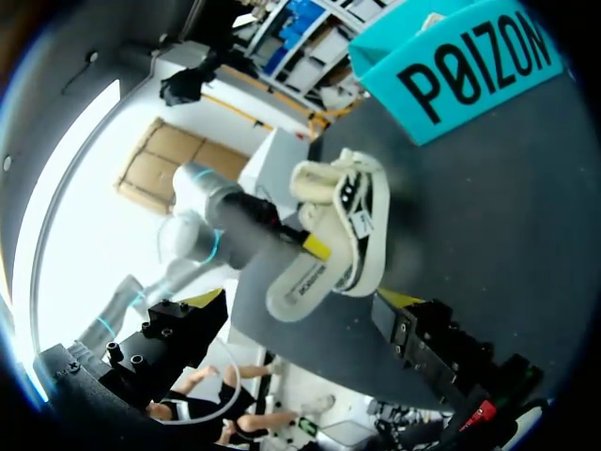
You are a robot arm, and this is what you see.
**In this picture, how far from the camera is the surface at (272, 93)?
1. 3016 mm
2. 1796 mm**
2. 1796 mm

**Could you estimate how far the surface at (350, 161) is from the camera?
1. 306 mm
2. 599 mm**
1. 306 mm

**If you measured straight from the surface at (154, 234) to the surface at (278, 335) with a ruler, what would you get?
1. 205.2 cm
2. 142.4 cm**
2. 142.4 cm

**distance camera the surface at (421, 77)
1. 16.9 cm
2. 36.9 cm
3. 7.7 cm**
1. 16.9 cm

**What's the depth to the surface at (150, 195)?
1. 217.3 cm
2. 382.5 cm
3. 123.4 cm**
3. 123.4 cm

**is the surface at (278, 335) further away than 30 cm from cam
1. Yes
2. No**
1. Yes

